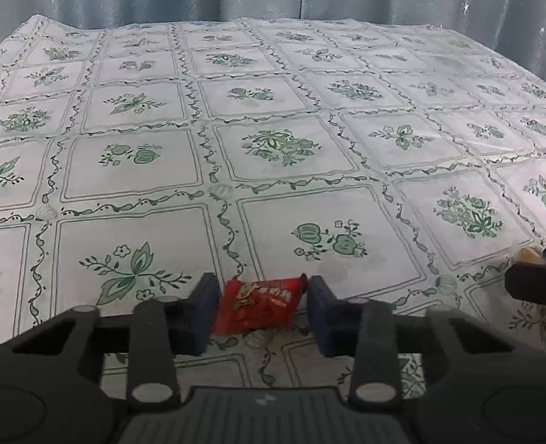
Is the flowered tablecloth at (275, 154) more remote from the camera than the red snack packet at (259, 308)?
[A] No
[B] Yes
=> [B] Yes
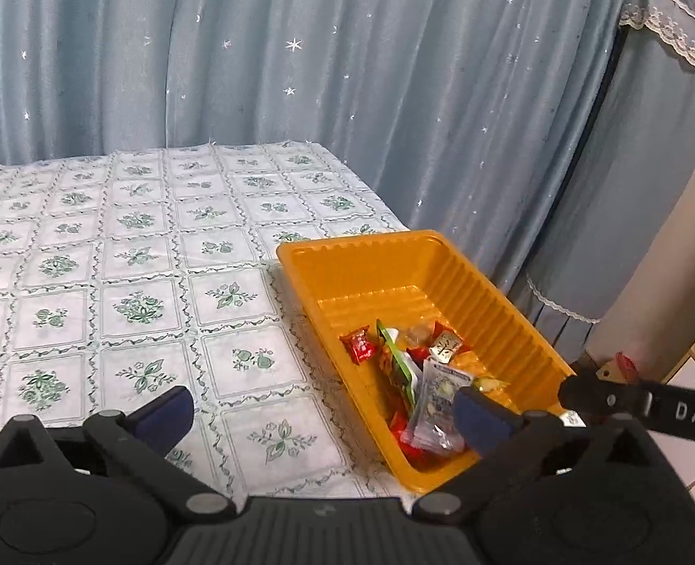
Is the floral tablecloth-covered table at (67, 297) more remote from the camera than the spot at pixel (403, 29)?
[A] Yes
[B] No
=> [B] No
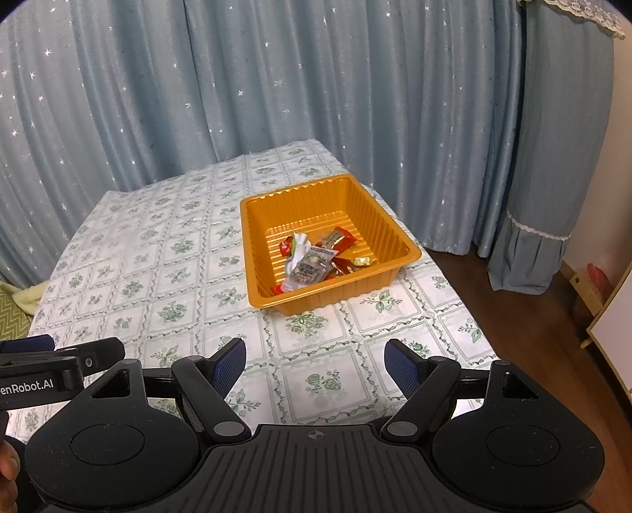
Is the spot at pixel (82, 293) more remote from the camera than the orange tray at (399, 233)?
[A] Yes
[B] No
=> [A] Yes
